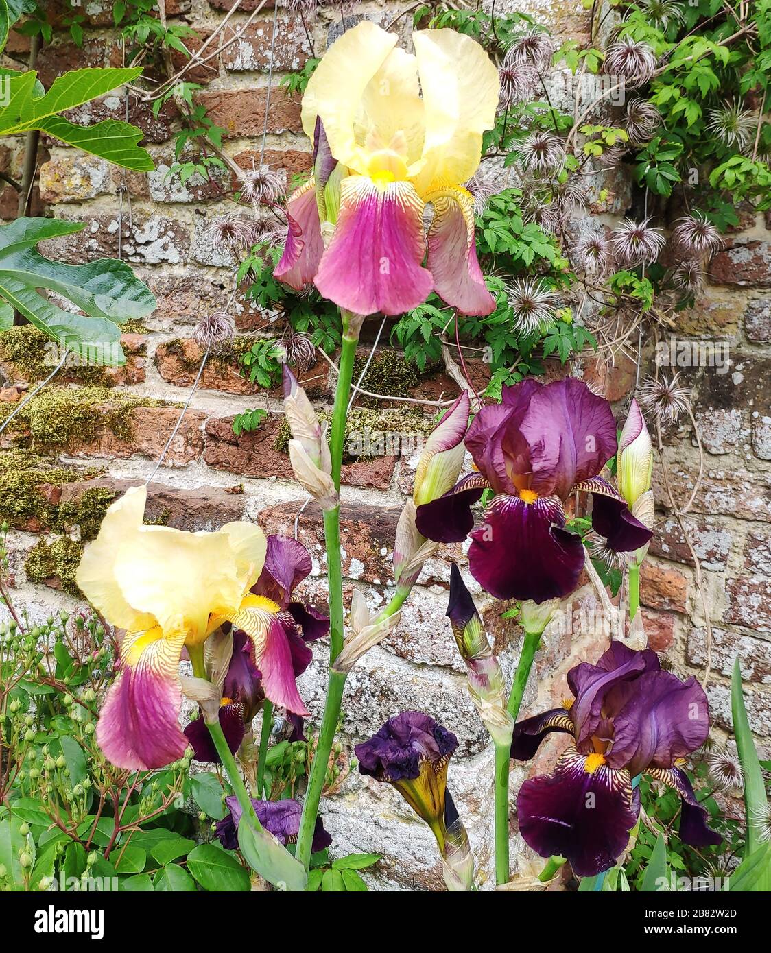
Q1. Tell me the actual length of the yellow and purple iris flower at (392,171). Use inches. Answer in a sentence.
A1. It comes to about 5.7 in.

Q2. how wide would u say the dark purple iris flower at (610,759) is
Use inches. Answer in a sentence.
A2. My estimate is 4.4 in.

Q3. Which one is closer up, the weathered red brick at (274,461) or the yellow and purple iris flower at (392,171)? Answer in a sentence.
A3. The nearer one is the yellow and purple iris flower.

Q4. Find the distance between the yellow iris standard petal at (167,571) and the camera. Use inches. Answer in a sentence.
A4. I'd say 18.3 in.

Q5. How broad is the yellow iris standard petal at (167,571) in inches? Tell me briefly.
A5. Around 3.6 in across.

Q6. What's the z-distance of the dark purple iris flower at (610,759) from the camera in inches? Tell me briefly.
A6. Depth: 18.8 in.

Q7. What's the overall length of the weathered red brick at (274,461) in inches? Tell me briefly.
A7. About 8.7 in, I think.

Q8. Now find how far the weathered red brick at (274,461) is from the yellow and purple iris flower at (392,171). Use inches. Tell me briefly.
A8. Roughly 25.6 in.

